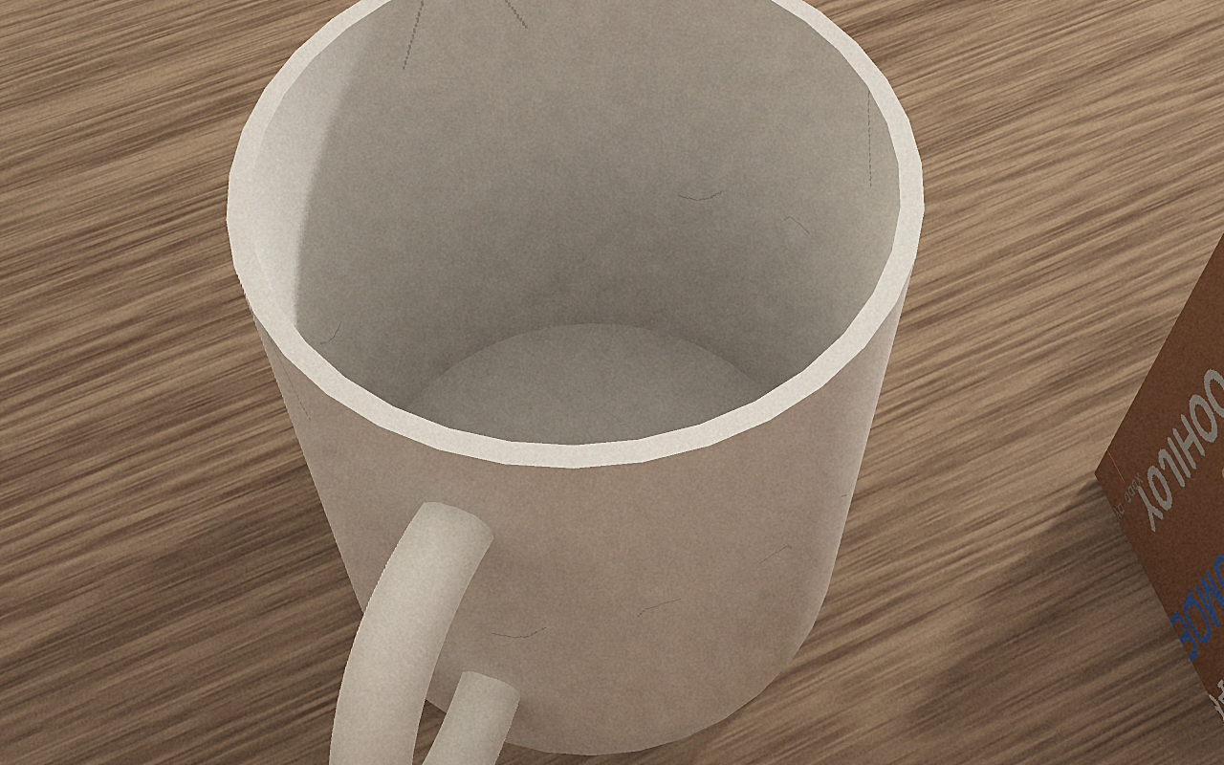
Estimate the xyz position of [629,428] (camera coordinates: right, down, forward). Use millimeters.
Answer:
(3, 9, 270)

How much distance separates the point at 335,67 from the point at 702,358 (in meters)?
0.104

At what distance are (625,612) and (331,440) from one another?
4.6 cm

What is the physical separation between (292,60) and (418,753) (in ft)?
0.379

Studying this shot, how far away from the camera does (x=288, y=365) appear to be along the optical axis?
17.1cm

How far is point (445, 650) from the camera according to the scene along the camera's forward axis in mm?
216

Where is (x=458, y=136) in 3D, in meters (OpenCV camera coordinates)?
(-0.025, -0.040, 0.232)

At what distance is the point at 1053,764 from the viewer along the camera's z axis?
0.780 ft

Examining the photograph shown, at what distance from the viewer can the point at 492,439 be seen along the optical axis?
16.2 cm

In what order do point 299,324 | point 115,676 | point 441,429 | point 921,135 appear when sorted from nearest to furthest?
point 441,429
point 299,324
point 115,676
point 921,135

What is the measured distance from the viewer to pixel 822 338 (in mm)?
240

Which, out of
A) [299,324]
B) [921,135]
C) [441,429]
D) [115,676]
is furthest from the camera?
[921,135]

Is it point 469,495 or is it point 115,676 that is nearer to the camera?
point 469,495

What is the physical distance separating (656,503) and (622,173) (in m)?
0.092

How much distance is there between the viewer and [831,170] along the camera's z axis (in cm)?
21.3

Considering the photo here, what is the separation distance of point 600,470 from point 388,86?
8.2 cm

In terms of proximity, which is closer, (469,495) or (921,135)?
(469,495)

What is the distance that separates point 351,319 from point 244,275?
0.202 ft

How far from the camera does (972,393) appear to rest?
0.914 feet

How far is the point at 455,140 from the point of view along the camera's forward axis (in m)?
0.232

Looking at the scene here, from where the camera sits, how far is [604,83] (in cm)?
22.9

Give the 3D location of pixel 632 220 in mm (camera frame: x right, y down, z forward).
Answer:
(4, -29, 257)
